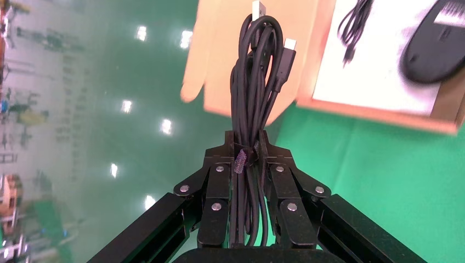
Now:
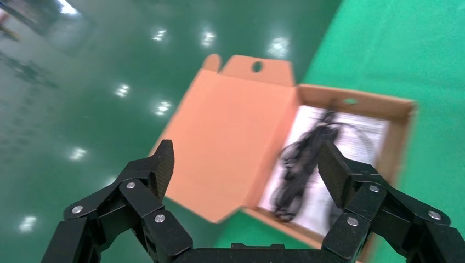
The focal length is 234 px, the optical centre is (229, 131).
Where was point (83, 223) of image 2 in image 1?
on the gripper
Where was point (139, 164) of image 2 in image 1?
on the gripper
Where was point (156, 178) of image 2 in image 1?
on the gripper
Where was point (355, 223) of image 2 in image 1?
on the gripper
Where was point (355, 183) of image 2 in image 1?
on the gripper
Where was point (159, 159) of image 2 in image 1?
on the gripper
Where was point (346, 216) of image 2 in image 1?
on the gripper
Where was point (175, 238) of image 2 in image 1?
on the gripper
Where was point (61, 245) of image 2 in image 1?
on the gripper
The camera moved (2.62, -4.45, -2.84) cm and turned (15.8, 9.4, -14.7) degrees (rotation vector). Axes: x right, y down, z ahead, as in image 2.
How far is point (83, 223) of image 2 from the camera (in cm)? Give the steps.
Same point in image 1: it moves with the camera, so can't triangulate
Depth ~ 8.7 cm
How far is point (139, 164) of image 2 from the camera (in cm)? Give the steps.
Same point in image 1: it moves with the camera, so can't triangulate
Depth ~ 12.5 cm
